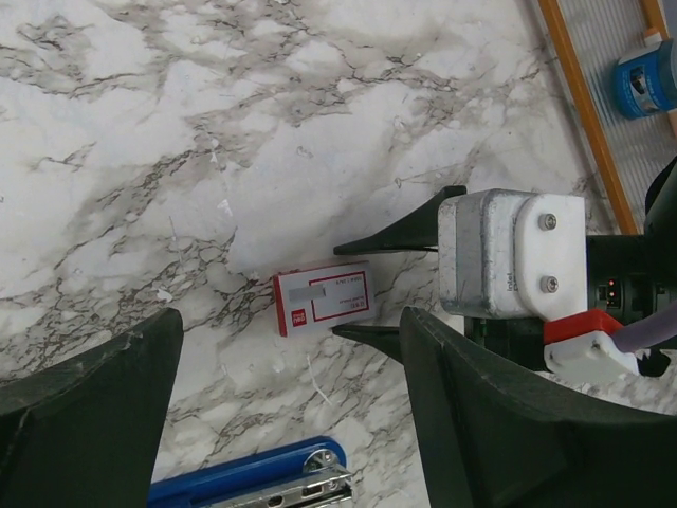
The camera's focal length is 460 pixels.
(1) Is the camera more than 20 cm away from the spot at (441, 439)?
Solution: no
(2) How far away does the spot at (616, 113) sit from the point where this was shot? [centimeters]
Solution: 47.8 cm
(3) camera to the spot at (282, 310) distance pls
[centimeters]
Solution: 28.2 cm
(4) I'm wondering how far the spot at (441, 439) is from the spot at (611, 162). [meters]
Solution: 0.437 m
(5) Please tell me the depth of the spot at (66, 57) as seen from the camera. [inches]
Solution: 9.2 in
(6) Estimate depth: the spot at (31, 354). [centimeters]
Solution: 22.0 cm
